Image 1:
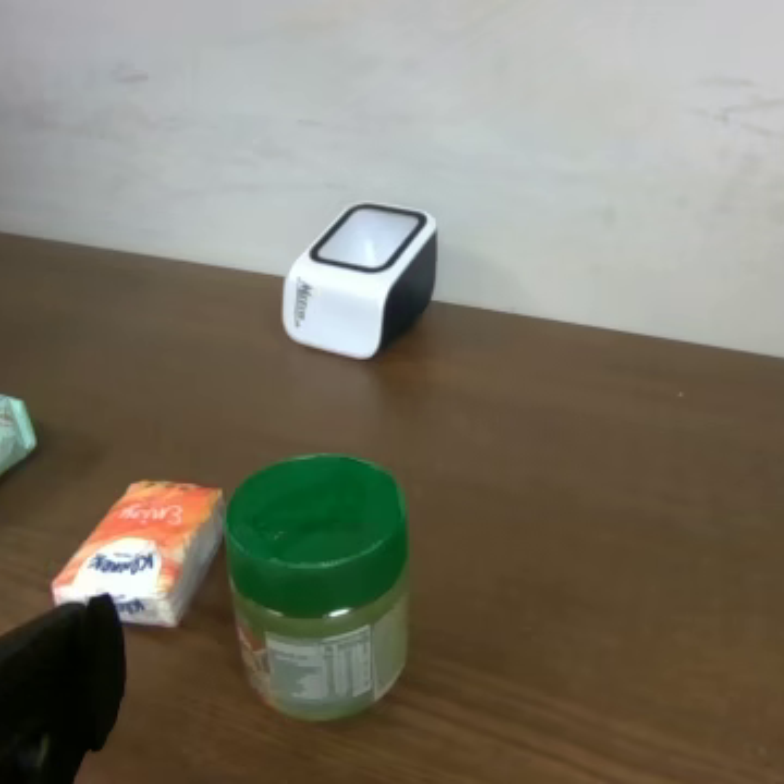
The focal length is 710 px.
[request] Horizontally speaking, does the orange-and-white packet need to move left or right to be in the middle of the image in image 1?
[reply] right
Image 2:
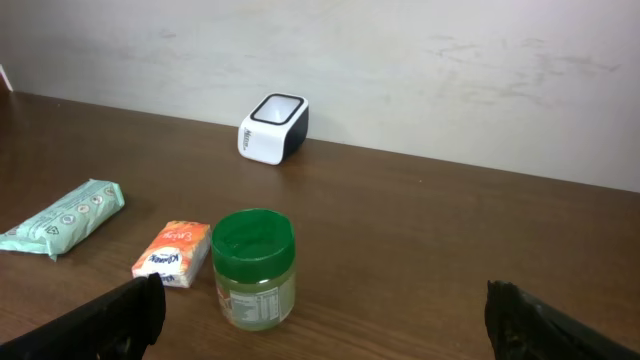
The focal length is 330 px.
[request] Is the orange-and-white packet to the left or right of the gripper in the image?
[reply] left
